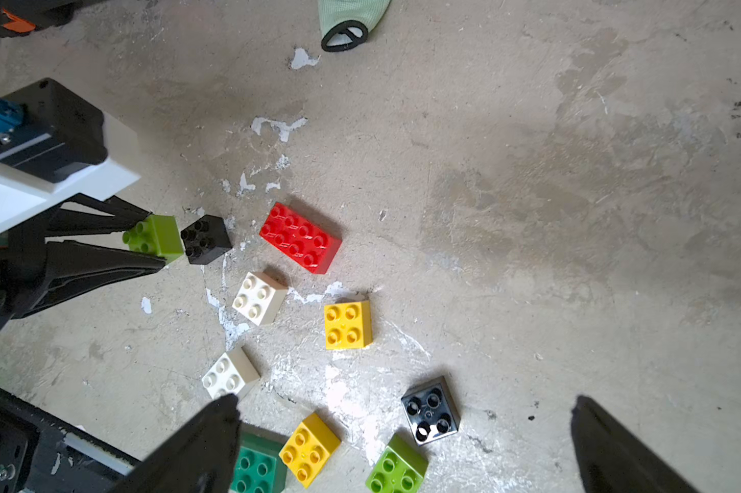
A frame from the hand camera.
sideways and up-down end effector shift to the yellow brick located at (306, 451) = 0.070 m to the left; 0.174 m down
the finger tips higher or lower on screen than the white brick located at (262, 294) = lower
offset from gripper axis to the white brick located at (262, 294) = 0.114 m to the left; 0.091 m down
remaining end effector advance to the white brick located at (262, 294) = 0.168 m
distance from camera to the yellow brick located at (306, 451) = 0.261 m
